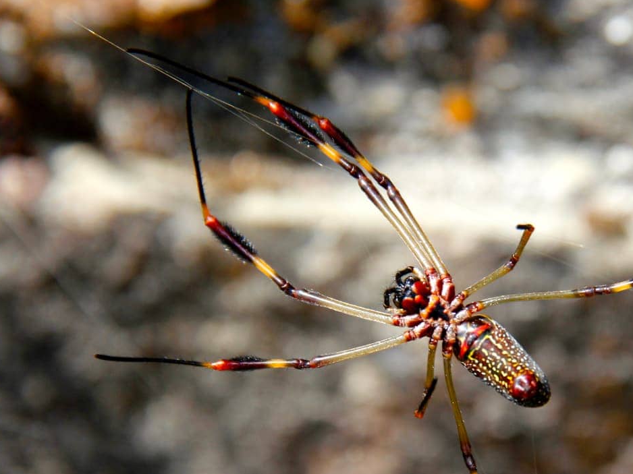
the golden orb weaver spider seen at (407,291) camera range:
0.14 m.
